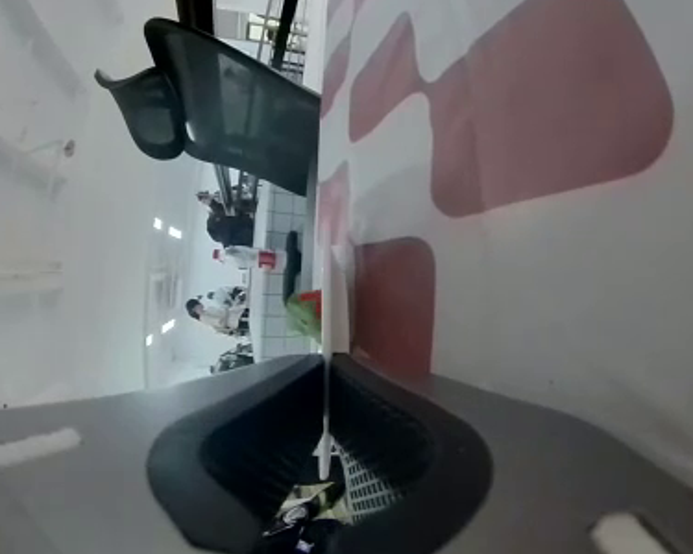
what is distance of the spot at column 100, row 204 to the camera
It's 302.3 cm away.
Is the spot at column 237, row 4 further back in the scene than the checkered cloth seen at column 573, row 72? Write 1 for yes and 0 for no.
1
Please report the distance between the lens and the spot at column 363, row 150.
I'd say 18.9 cm.
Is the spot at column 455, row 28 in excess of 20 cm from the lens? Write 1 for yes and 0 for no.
0
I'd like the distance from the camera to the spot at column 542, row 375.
About 7.1 cm from the camera.
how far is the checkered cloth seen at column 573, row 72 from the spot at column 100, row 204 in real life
The distance is about 466.8 cm.
